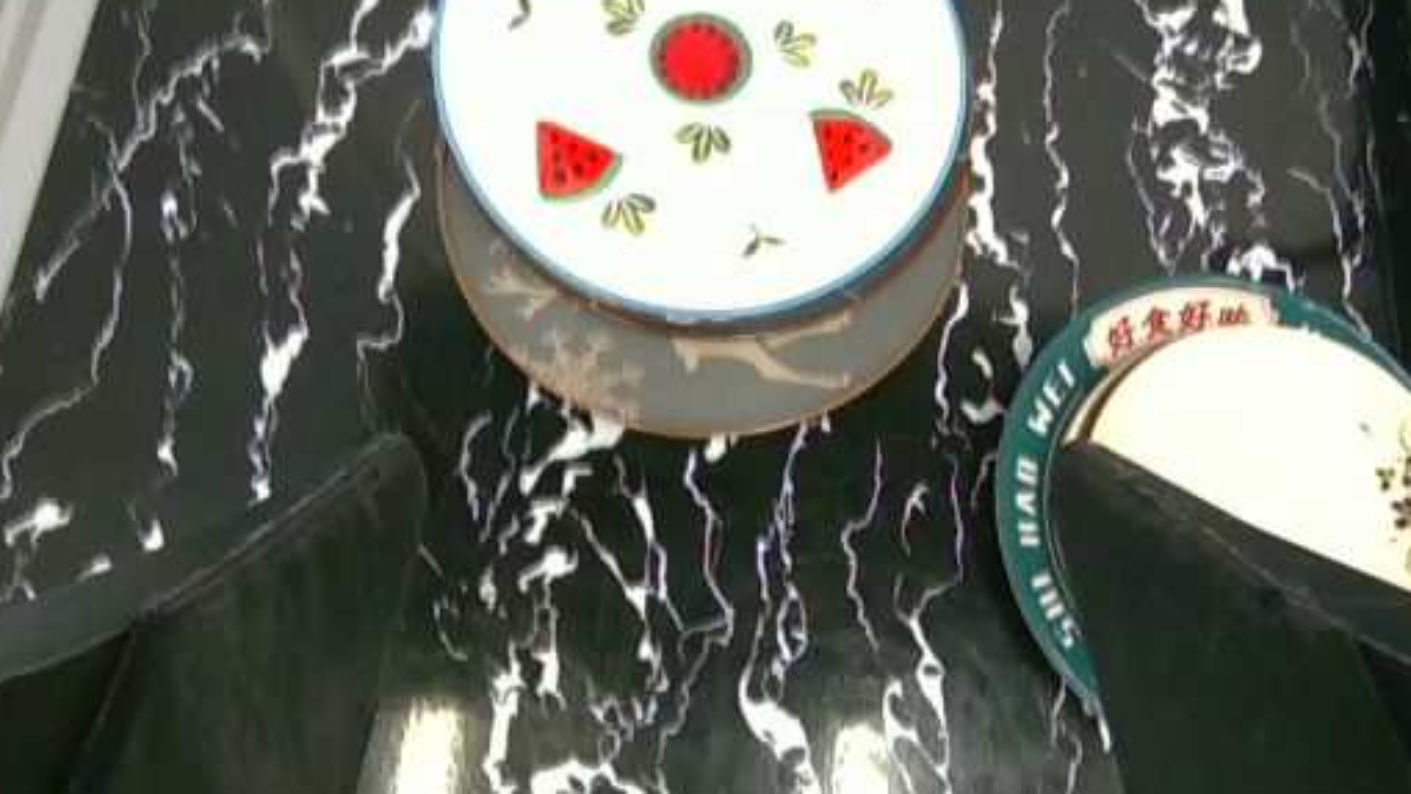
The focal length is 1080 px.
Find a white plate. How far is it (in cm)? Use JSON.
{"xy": [690, 87], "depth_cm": 42.4}
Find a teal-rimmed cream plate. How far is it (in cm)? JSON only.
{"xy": [1096, 383], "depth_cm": 44.3}
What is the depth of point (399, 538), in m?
0.14
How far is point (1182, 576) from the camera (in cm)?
10.7
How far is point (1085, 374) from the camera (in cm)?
44.3
